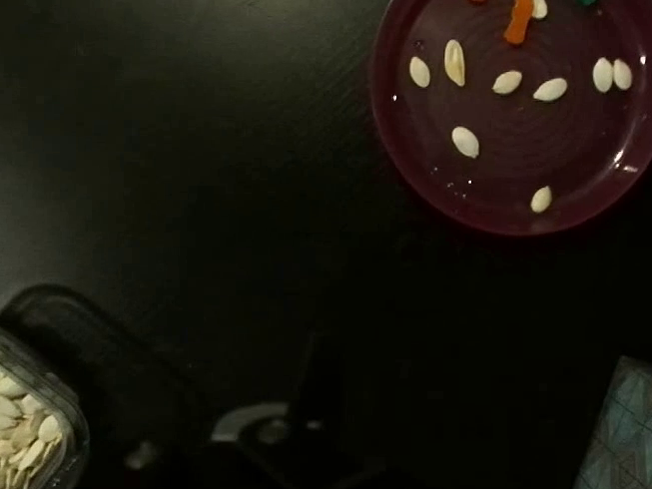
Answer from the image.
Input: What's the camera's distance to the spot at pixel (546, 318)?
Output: It's about 46.8 centimeters away.
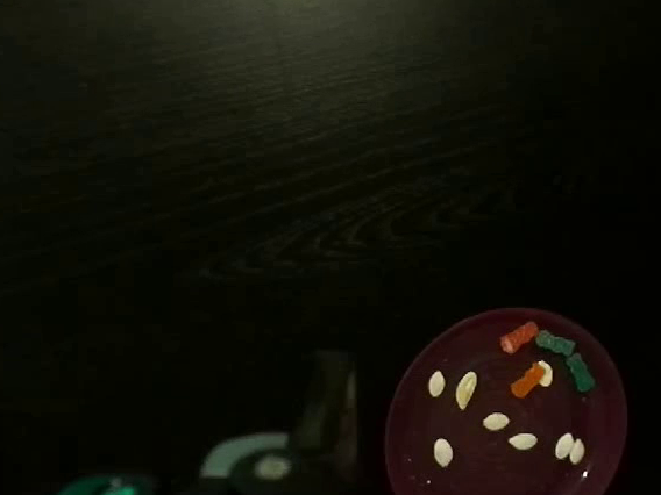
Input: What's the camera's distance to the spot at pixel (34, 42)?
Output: It's about 54.0 centimeters away.
